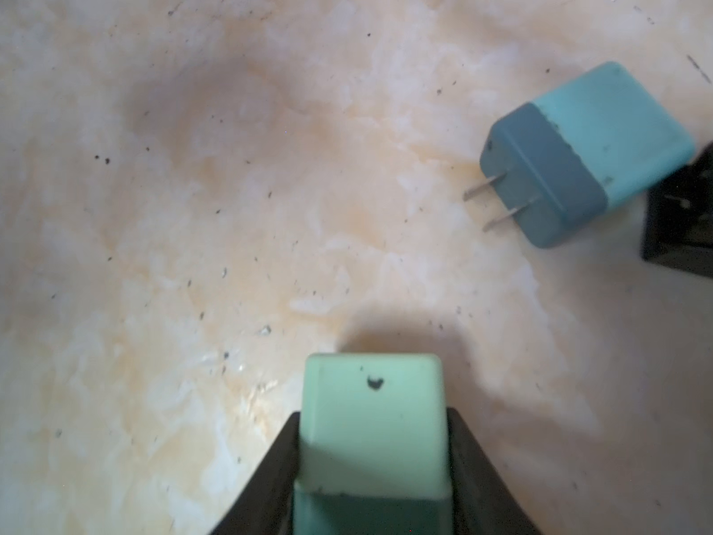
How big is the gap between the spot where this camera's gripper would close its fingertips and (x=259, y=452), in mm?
45

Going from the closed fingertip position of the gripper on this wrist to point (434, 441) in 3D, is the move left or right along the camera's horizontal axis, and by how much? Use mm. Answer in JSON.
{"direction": "right", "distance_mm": 17}

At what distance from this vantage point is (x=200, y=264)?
13.6cm

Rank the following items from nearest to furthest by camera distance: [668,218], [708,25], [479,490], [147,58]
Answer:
[479,490] < [668,218] < [708,25] < [147,58]

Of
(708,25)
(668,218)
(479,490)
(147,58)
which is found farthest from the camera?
(147,58)

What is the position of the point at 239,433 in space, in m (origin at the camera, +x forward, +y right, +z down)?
(0.116, -0.044, 0.059)

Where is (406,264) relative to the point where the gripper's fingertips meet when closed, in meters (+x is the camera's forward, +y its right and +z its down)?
(0.022, 0.018, -0.050)

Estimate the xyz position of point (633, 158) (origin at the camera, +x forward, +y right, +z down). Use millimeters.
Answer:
(83, 81, -30)

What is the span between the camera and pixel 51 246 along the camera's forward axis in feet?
0.511

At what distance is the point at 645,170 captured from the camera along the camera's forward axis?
82 mm

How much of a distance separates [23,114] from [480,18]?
262 millimetres

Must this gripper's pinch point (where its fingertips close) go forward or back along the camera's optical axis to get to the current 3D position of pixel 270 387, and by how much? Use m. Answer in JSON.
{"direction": "forward", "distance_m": 0.022}

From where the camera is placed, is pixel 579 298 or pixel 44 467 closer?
pixel 579 298

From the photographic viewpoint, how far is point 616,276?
3.98 inches

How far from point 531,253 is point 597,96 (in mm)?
50

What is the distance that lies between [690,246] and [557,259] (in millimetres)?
34

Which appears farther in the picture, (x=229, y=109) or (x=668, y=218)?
(x=229, y=109)

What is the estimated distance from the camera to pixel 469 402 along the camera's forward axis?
0.335 feet

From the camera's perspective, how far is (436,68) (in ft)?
0.440

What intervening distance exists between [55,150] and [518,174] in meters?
0.235

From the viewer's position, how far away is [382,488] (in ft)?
0.244

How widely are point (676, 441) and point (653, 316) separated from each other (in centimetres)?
3.5

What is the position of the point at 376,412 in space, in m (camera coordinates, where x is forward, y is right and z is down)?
(0.080, 0.005, 0.036)

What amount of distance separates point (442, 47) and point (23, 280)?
0.230m

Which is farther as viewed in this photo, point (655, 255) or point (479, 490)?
point (655, 255)

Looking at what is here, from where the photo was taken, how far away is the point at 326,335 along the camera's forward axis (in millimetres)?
118

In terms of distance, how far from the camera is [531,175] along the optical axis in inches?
3.58
